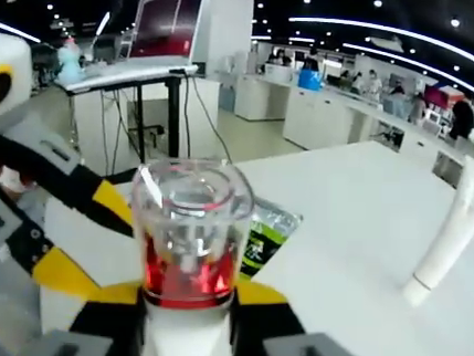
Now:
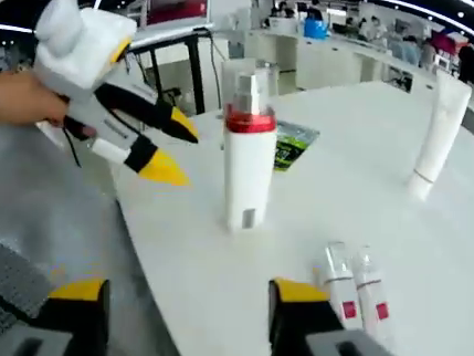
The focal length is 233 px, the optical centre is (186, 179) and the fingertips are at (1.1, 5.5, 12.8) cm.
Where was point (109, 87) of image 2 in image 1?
[6, 142]
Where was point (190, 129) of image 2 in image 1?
[123, 216]
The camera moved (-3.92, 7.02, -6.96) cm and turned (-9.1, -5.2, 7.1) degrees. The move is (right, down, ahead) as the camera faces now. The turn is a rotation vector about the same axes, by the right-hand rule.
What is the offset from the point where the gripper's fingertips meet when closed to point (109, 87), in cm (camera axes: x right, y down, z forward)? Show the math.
In image 1: (6, 142)
Lens distortion: too large to triangulate
Estimated depth ≈ 20.9 cm
Right of the camera ≈ -7.6 cm
Down from the camera ≈ -9.1 cm
From the fingertips = (right, down, depth) − fingertips = (-7.6, -9.1, 20.9) − (1.1, 5.5, 12.8) = (-8.7, -14.6, 8.1) cm
If I closed now, would that point be between the fingertips? no
